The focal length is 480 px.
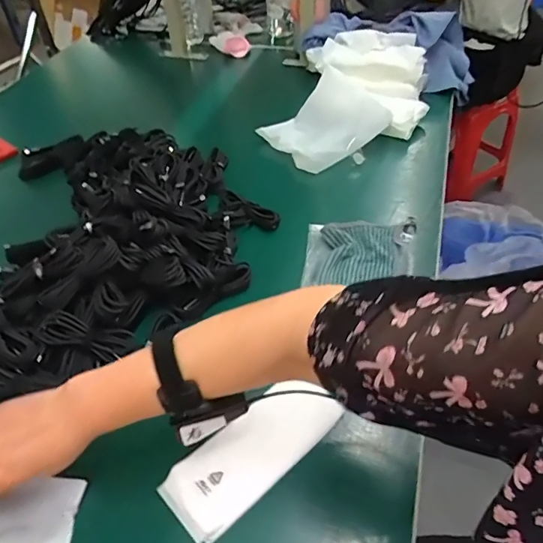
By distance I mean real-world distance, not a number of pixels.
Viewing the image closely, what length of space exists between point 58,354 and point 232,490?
0.248 m

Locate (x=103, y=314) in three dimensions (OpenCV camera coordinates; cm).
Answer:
(-19.1, 4.9, 54.9)

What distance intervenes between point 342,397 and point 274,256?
611mm

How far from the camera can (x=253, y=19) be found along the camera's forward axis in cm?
132.5

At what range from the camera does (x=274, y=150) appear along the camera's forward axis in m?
0.868

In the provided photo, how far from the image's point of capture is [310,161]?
0.804 metres

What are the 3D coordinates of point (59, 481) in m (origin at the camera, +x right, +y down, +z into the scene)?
(-0.194, 0.193, 0.441)

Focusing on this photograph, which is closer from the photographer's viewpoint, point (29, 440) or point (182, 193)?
point (29, 440)

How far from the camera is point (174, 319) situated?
0.573 meters

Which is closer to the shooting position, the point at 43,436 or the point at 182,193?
the point at 43,436

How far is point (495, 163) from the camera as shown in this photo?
6.208 feet

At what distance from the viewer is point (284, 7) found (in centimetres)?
120.4

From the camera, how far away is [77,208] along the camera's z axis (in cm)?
75.7

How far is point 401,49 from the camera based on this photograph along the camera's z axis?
91.8 cm

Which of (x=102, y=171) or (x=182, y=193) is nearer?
(x=182, y=193)

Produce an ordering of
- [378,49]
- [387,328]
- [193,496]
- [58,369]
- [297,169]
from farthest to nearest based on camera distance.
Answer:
[378,49] > [297,169] > [58,369] > [193,496] > [387,328]

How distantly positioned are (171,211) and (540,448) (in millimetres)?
539

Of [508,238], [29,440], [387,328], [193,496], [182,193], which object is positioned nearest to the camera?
[387,328]

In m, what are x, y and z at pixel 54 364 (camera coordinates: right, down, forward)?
(-0.240, 0.103, 0.533)

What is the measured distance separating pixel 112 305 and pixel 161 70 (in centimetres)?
97.2

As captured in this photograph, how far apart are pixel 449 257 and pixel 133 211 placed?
1.033m

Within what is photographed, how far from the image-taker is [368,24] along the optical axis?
1.115 m

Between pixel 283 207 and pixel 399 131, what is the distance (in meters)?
0.243
